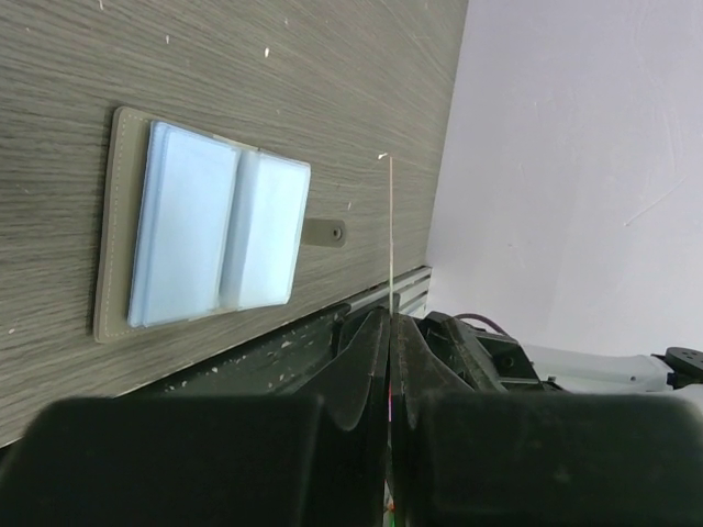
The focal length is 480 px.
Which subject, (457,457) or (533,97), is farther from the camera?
(533,97)

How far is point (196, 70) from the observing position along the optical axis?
0.245 m

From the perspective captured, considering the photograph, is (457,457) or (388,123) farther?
(388,123)

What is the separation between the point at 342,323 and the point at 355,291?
50 millimetres

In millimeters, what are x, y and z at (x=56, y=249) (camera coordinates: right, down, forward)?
(-116, -5, 198)

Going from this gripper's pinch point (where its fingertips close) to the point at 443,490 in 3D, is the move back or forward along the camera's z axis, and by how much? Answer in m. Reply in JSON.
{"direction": "back", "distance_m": 0.118}

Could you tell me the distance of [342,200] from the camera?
439mm

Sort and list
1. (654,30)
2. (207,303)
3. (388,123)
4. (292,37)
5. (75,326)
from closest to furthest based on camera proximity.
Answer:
(75,326), (207,303), (292,37), (388,123), (654,30)

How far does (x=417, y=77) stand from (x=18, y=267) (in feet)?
1.607

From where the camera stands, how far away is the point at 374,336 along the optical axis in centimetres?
12.0

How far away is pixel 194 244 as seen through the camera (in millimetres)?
255

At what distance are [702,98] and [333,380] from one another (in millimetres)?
800

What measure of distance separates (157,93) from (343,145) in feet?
0.690

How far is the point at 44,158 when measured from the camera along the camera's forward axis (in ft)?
0.611

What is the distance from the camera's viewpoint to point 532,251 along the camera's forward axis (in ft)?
2.494

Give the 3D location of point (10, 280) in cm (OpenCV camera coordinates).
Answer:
(-12.4, 0.6, 18.4)

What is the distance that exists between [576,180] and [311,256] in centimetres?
51.7

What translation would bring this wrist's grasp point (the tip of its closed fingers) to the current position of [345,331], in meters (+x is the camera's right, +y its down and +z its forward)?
(-0.016, 0.049, 0.331)

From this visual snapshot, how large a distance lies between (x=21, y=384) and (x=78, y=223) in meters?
0.067

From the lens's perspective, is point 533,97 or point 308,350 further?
point 533,97

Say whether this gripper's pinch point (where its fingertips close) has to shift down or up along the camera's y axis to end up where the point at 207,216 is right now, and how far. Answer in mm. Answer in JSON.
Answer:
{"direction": "up", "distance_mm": 43}

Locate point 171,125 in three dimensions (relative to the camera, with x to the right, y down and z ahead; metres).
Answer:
(-0.082, -0.064, 0.226)

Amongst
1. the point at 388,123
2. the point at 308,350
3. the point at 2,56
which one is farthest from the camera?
the point at 388,123

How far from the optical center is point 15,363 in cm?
19.2

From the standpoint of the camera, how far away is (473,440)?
0.031 meters

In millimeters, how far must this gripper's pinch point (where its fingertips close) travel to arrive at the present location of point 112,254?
136

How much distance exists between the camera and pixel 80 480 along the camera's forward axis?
0.032m
